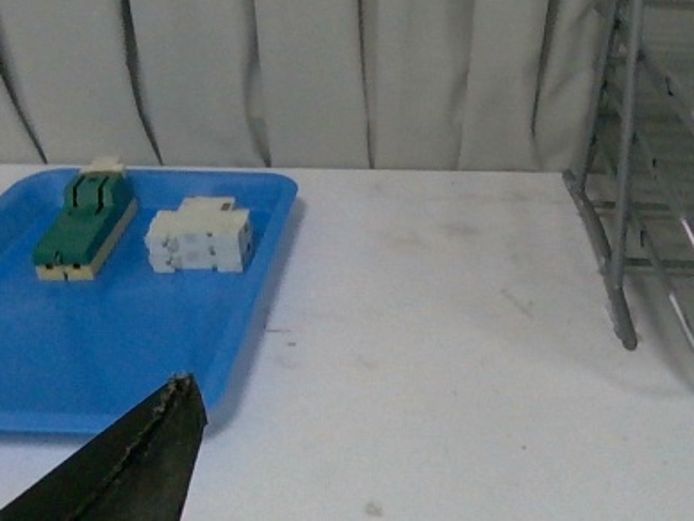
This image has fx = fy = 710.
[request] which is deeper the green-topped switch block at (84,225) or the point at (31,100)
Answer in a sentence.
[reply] When the green-topped switch block at (84,225) and the point at (31,100) are compared by camera distance, the farther is the point at (31,100).
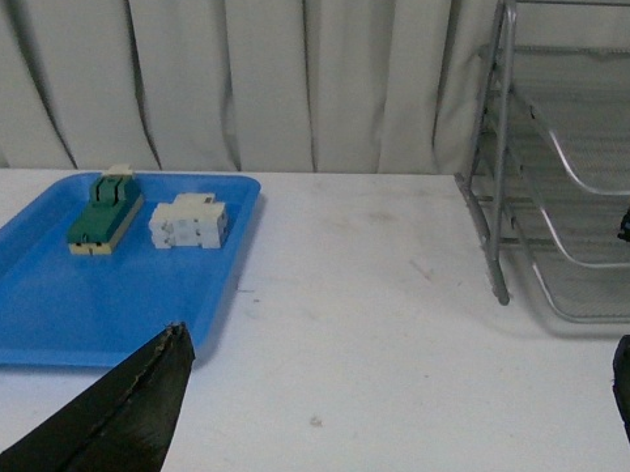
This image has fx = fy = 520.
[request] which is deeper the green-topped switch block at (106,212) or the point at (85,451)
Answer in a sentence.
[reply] When the green-topped switch block at (106,212) and the point at (85,451) are compared by camera distance, the farther is the green-topped switch block at (106,212).
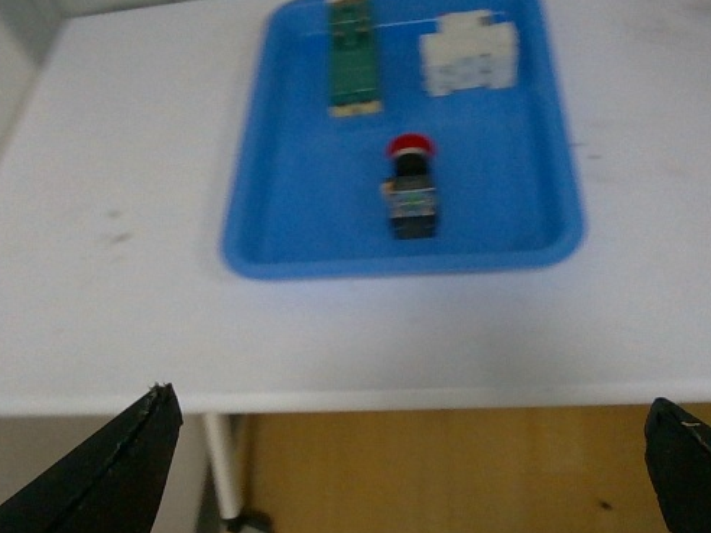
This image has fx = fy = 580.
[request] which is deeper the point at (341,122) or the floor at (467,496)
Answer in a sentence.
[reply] When the point at (341,122) and the floor at (467,496) are compared by camera distance, the farther is the floor at (467,496).
